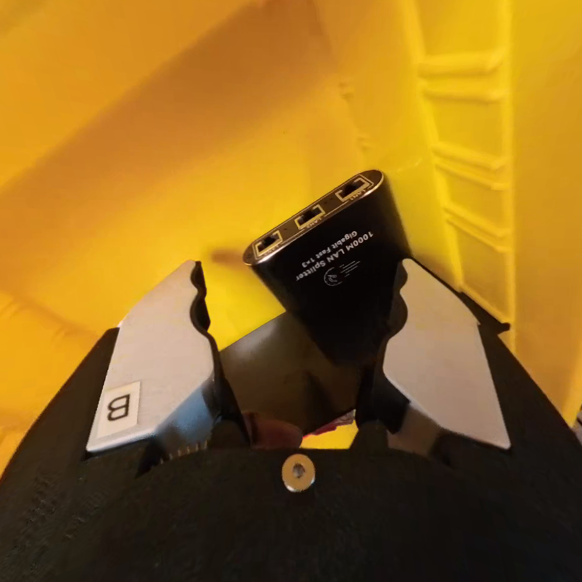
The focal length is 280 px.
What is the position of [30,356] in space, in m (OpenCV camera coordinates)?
(-0.123, 0.031, 0.139)

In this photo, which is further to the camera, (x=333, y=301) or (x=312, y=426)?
(x=333, y=301)

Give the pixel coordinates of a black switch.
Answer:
(328,278)

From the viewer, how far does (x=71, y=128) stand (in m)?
0.11

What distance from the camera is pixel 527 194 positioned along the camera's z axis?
65mm

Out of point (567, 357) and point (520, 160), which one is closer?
point (520, 160)

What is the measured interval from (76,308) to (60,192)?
6.3 centimetres

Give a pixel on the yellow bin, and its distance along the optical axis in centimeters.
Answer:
(147, 126), 11.1 centimeters

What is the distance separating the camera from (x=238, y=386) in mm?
159

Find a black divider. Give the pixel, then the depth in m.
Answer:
(274, 361), 0.158 m

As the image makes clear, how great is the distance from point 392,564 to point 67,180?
15.6cm

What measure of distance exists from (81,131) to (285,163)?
0.08 meters

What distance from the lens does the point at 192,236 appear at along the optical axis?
142 mm

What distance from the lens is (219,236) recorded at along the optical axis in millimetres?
144

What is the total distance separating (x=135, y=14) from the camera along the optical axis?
91 millimetres

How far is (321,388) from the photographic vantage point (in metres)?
0.13

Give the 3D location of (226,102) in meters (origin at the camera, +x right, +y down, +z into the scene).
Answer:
(-0.026, -0.076, 0.111)

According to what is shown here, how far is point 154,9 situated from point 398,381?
13.7cm

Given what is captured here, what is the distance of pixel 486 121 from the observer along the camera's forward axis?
6.3 centimetres

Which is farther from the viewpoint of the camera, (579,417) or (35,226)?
(579,417)
